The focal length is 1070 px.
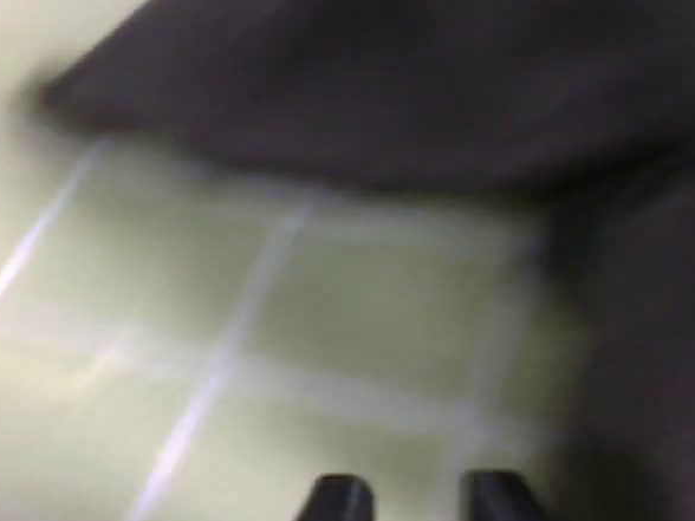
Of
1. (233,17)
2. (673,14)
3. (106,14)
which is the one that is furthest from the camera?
(106,14)

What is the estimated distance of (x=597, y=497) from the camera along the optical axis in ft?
0.57

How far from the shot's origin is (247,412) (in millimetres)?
197

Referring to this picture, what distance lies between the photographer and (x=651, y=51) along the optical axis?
161 millimetres

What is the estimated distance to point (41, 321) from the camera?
0.22m

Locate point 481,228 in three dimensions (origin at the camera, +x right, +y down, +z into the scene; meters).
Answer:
(0.027, -0.007, 0.218)

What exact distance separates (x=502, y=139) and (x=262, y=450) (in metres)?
0.07

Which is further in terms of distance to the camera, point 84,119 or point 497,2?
point 84,119

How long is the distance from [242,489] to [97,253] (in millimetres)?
68

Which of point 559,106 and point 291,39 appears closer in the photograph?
point 559,106

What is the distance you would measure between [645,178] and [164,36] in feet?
0.36

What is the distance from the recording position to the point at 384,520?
7.15 inches

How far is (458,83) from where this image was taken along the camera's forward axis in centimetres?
19.3

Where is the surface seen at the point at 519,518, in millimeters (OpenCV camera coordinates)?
(16, 24, 101)

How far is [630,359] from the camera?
16.1 cm

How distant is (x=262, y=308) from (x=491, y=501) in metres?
0.12

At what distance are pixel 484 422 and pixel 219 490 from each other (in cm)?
4.8

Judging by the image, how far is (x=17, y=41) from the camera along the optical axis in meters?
0.28

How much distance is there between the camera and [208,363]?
20.6 centimetres

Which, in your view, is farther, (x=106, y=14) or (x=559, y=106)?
(x=106, y=14)

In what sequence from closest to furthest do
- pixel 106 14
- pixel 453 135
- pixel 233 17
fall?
pixel 453 135
pixel 233 17
pixel 106 14

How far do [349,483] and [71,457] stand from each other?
9.8 cm

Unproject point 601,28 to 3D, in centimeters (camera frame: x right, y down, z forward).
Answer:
(4.1, -3.7, 17.3)
